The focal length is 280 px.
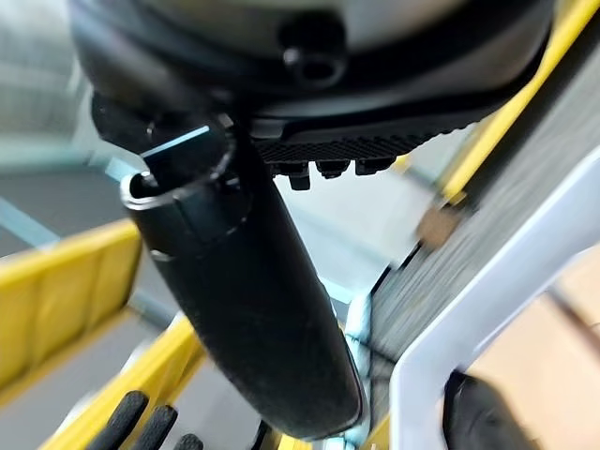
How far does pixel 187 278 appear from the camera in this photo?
0.209 feet

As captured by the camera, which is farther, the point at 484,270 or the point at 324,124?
the point at 484,270

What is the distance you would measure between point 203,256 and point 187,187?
0.015 metres

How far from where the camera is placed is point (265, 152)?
0.073m

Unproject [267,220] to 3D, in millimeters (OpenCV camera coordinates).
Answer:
(-8, -3, 64)

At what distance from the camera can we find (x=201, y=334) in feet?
0.237

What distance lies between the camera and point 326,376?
0.085 metres

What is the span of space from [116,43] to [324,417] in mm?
110

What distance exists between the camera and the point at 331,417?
9.3 cm

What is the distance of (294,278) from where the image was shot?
0.071m

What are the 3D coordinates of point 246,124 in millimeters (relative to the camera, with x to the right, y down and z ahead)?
(-12, -24, 62)

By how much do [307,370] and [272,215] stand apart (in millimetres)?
47

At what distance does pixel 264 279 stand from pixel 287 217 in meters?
0.017

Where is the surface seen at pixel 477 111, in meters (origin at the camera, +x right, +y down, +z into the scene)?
(0.038, -0.027, 0.062)

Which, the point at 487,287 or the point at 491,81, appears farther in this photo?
the point at 487,287

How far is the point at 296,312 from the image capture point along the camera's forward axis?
73 mm

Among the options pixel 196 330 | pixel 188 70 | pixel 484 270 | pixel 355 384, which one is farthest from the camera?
pixel 484 270

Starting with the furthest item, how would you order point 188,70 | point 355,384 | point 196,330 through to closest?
point 355,384 > point 196,330 > point 188,70

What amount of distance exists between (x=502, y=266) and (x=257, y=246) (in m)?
0.536

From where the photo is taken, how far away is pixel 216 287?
0.065m

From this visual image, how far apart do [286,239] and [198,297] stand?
25mm

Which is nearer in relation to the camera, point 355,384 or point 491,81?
point 491,81

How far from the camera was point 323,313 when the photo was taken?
3.15 inches
